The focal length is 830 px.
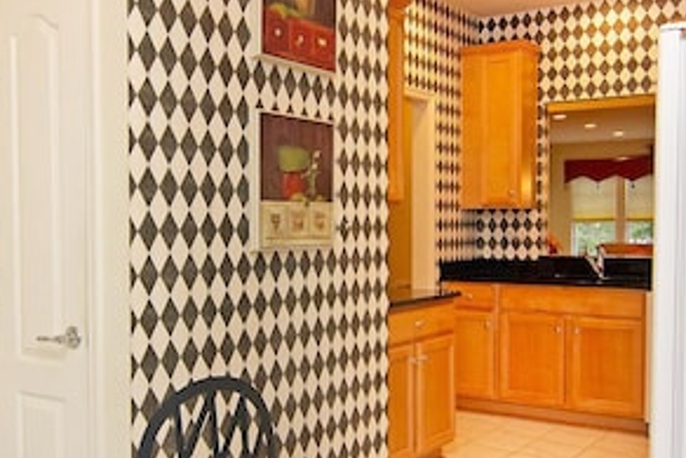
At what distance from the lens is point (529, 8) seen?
5964 millimetres

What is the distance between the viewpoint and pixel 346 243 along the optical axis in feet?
11.1

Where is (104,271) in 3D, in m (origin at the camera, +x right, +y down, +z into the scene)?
(-0.70, 0.12, 2.39)

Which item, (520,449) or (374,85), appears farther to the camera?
(520,449)

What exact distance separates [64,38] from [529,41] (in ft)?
13.6

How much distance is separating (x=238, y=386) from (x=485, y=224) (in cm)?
433

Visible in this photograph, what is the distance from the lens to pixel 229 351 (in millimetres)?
2756

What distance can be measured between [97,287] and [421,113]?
141 inches

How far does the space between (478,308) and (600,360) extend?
32.9 inches

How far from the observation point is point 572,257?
5.97 meters

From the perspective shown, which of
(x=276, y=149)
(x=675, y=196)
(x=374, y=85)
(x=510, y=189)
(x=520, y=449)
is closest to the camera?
(x=675, y=196)

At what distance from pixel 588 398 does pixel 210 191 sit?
3460 millimetres

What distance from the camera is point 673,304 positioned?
2289 millimetres

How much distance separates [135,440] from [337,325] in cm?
112

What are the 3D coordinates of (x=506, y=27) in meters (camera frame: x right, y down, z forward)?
(1.16, -1.45, 6.14)

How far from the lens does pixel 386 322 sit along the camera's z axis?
12.0ft

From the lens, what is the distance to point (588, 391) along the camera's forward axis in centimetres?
529

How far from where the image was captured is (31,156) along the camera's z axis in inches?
102

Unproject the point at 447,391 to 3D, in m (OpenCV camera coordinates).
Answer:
(0.55, 0.87, 4.50)

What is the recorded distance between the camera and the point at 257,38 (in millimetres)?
2846

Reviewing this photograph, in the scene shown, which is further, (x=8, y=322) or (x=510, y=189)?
(x=510, y=189)

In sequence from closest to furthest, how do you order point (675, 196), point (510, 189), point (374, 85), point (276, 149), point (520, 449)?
point (675, 196), point (276, 149), point (374, 85), point (520, 449), point (510, 189)

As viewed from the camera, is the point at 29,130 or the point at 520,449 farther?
the point at 520,449
